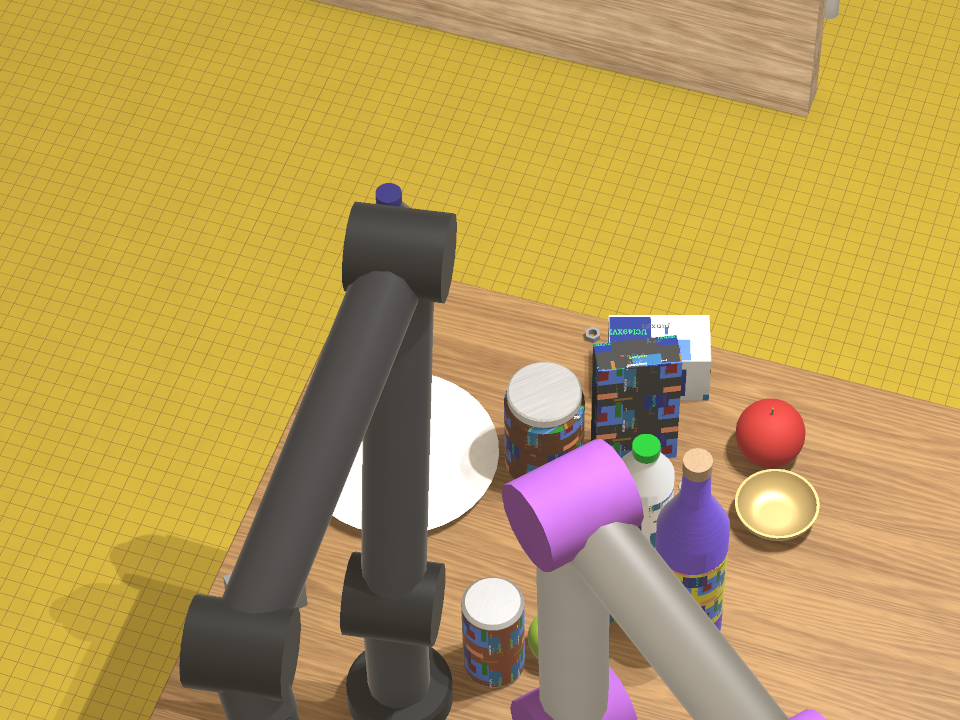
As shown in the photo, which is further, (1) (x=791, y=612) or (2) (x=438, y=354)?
(2) (x=438, y=354)

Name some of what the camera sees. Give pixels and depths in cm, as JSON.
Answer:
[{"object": "bowl", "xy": [777, 504], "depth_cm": 333.3}, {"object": "can", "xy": [493, 631], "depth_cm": 310.7}]

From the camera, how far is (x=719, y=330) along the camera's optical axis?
14.602 feet

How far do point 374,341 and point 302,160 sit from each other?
1960mm

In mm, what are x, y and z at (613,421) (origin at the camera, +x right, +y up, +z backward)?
(147, -68, -3310)

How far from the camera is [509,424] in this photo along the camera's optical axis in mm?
3287

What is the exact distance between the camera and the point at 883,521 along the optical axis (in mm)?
3322

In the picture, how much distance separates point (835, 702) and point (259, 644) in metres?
0.778

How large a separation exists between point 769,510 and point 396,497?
0.576m

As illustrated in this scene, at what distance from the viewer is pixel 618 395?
3273 millimetres

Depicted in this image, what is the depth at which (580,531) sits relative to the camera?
8.746 feet

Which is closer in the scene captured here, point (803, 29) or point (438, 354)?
point (438, 354)

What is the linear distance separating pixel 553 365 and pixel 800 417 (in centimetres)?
28.6

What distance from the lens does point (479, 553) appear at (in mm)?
3305

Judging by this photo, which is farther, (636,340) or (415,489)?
(636,340)

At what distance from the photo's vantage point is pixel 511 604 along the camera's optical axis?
3.119 metres

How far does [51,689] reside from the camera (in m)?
4.091

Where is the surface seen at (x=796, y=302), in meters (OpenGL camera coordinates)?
(0.473, 0.086, -4.481)
